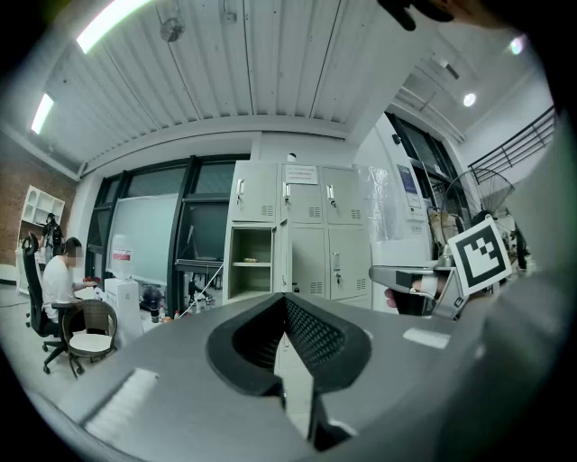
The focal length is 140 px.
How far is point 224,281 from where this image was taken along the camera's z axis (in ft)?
2.322

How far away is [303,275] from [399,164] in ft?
7.673

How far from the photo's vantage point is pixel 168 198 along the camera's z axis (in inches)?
61.98

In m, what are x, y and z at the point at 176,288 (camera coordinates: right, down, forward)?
(-1.363, 0.716, 1.322)

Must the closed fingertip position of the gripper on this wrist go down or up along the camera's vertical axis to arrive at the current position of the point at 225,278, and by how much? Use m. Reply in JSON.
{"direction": "down", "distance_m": 0.221}

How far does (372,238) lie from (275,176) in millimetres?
839

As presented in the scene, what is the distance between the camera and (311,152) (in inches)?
59.67

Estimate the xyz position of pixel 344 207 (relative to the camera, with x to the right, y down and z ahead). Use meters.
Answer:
(0.388, -0.150, 0.871)

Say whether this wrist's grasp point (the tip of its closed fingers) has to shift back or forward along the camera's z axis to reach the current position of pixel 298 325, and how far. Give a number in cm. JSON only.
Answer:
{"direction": "back", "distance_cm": 2.4}

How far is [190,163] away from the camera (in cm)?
159.8

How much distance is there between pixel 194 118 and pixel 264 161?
62.05 inches

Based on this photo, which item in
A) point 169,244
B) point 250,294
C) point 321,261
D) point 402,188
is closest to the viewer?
point 321,261

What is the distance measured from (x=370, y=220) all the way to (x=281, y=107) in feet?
5.533

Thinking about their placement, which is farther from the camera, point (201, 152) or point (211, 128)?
point (201, 152)

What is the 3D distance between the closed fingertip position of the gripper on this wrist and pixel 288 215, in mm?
727

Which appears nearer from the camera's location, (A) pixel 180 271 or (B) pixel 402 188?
(A) pixel 180 271

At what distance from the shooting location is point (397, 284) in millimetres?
145

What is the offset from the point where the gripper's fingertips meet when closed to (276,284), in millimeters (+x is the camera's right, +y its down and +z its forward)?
(-68, 243, 597)

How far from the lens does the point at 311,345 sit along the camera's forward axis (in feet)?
0.236

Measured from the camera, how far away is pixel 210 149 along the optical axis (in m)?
1.599

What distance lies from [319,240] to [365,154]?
1.654 meters

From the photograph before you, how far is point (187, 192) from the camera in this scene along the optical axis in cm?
158.8

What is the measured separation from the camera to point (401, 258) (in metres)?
0.699

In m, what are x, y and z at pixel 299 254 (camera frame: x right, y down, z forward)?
(0.072, 0.139, 0.779)

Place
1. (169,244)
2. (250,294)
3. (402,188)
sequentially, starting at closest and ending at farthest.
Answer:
(250,294), (169,244), (402,188)

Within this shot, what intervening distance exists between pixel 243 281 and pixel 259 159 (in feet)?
4.188

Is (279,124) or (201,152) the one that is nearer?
(279,124)
